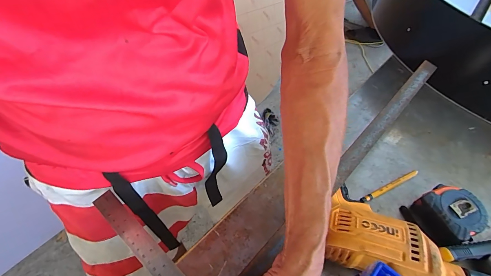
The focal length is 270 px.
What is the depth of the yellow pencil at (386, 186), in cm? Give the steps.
Opposite edges: (361, 201), (418, 171)
Physical size across the line of sight ≈ 11.0 cm
Apparent size = sqrt((418 - 361)^2 + (201 - 171)^2) = 64 px
Depth = focal length * physical size / apparent size = 270 * 11.0 / 64 = 46.4 cm
